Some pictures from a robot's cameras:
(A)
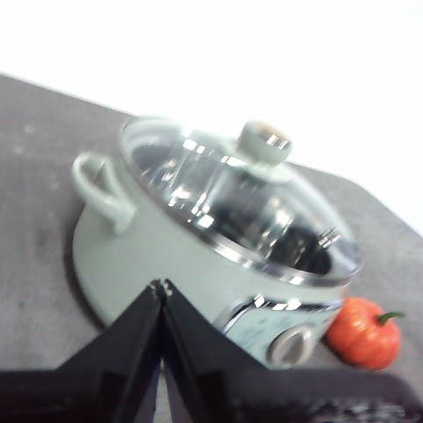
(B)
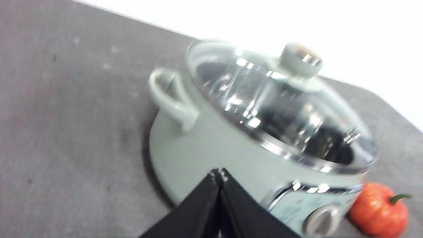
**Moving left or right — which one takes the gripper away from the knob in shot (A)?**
Left.

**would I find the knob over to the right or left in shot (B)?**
Right.

